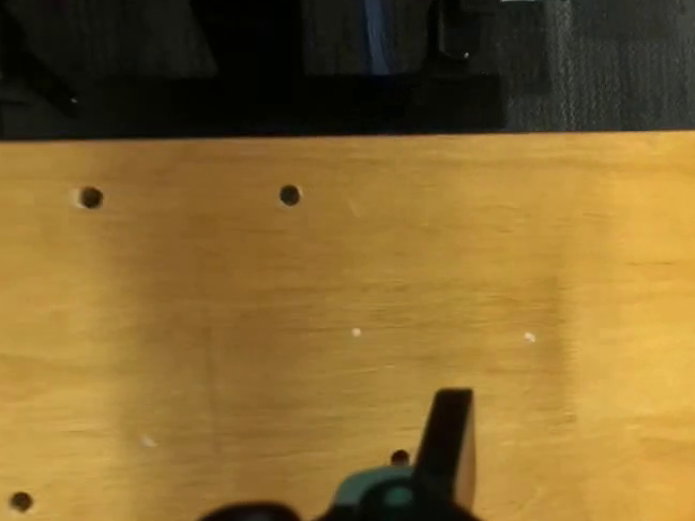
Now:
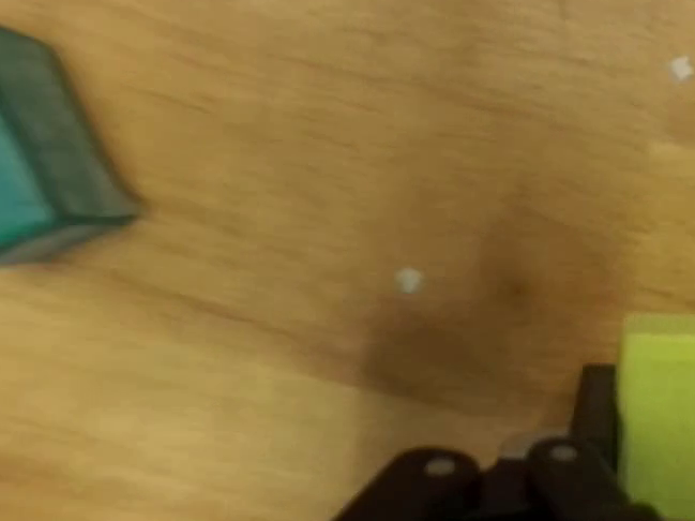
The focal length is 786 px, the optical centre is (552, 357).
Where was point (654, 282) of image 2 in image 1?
out of view
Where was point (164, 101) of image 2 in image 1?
out of view
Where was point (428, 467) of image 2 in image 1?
on the gripper
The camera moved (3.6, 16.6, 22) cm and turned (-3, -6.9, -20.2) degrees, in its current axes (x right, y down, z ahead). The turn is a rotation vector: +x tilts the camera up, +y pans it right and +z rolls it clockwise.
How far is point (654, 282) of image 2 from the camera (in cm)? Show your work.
Same point in image 1: out of view, so can't triangulate
Estimated depth ≈ 20.1 cm
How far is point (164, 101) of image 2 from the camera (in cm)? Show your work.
Same point in image 1: out of view, so can't triangulate
Estimated depth ≈ 18.1 cm
